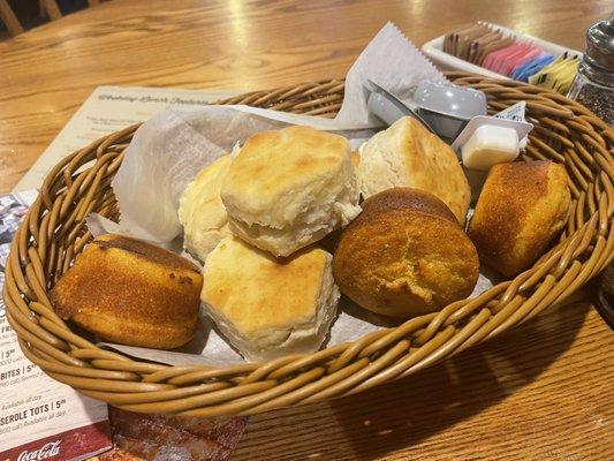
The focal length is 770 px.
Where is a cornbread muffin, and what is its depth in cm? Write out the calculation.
Location: (130, 293)
Opposite edges: (59, 280), (198, 305)
Apparent span = sqrt((198 - 59)^2 + (305 - 280)^2) = 141 px
Actual span: about 6.7 cm
Distance from the camera = focal length * actual span / apparent span = 770 * 6.7 / 141 = 36.6 cm
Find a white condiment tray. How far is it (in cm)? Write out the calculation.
Location: (469, 67)
Opposite edges: (426, 57), (578, 51)
Apparent span = sqrt((578 - 426)^2 + (57 - 51)^2) = 152 px
Actual span: about 11.2 cm
Distance from the camera = focal length * actual span / apparent span = 770 * 11.2 / 152 = 56.7 cm
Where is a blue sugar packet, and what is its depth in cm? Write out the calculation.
Location: (533, 67)
Opposite edges: (515, 78), (552, 55)
Apparent span = sqrt((552 - 515)^2 + (78 - 55)^2) = 44 px
Actual span: about 3.0 cm
Distance from the camera = focal length * actual span / apparent span = 770 * 3.0 / 44 = 52.5 cm
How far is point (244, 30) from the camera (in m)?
0.668
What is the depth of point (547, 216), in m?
0.378
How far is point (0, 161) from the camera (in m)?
0.536
